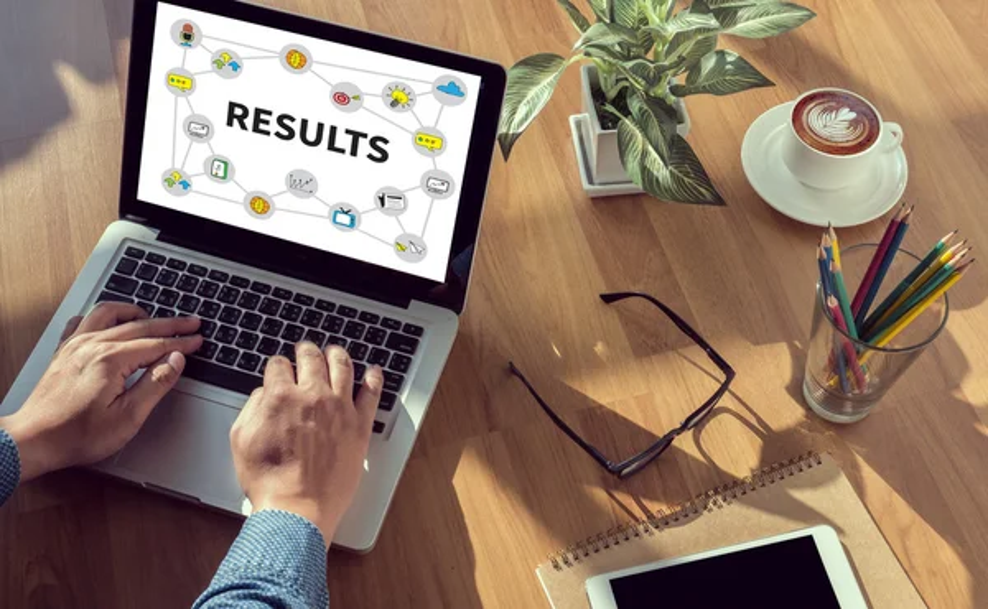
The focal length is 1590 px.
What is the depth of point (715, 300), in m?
1.348
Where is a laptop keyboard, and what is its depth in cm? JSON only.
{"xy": [259, 323], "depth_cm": 129.0}
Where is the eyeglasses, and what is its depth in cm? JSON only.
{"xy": [671, 435], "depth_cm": 126.4}
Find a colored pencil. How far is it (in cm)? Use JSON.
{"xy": [883, 269], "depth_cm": 120.4}
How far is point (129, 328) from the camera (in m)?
1.274
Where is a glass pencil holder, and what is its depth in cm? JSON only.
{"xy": [855, 357], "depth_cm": 122.5}
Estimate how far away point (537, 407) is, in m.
1.298
